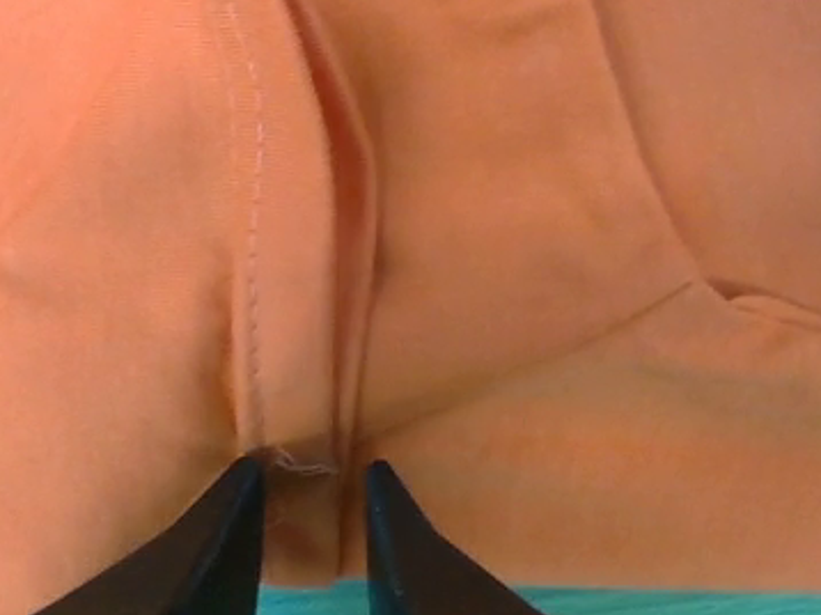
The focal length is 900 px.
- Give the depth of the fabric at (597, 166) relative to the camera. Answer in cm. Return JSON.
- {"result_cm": 12.5}
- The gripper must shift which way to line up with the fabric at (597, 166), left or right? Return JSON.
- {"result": "right"}
